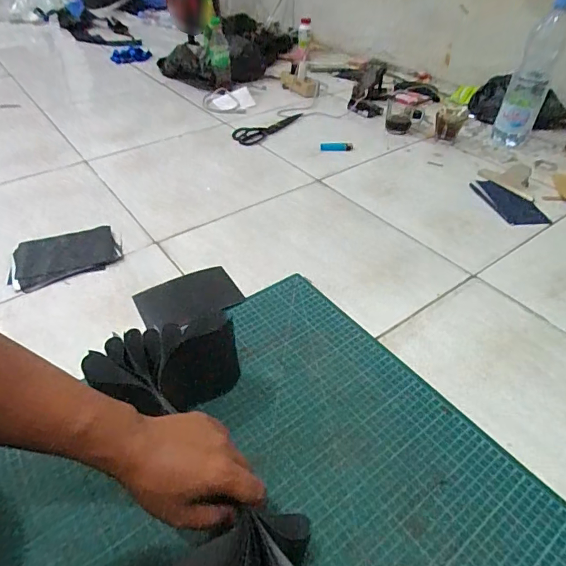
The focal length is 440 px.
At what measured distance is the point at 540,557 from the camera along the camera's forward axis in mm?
459

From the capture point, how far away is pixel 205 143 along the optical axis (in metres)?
1.105

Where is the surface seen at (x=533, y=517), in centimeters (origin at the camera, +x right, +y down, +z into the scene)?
(25.9, 24.1, 48.5)

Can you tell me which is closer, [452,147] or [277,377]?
[277,377]

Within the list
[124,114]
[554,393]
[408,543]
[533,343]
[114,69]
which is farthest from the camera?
[114,69]

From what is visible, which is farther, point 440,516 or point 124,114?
point 124,114

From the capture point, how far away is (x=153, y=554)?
445 millimetres

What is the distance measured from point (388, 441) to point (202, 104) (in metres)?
1.081

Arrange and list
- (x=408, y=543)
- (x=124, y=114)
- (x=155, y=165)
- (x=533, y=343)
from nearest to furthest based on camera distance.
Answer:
(x=408, y=543) → (x=533, y=343) → (x=155, y=165) → (x=124, y=114)

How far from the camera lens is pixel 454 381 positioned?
0.613 metres

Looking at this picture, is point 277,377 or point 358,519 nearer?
point 358,519

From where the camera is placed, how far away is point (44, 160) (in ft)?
3.441

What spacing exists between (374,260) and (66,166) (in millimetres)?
739

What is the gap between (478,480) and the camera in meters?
0.510

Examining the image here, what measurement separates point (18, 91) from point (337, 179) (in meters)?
1.049

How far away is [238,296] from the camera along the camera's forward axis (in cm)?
71.2

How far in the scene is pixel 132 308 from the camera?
670mm

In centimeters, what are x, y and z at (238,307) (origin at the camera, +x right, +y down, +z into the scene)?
(-7.0, 3.7, 68.9)

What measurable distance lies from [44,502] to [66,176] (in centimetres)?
72.6

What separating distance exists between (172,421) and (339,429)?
0.230 metres

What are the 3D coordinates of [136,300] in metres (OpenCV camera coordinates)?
(-0.233, 0.026, 0.692)

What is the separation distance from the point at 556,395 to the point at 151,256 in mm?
640

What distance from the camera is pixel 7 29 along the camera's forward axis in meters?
1.900
